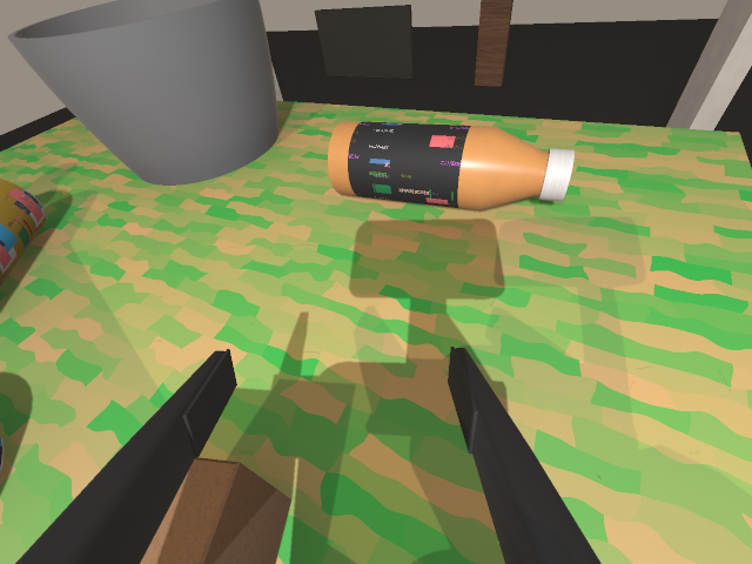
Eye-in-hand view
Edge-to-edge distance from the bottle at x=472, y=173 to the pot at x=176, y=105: 4.0 inches
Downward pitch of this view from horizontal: 47°
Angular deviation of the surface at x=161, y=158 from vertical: 13°
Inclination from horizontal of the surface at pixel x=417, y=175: 74°
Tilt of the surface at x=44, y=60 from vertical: 2°
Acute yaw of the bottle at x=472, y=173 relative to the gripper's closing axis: 21°
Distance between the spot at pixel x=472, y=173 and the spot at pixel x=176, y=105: 8.8 inches
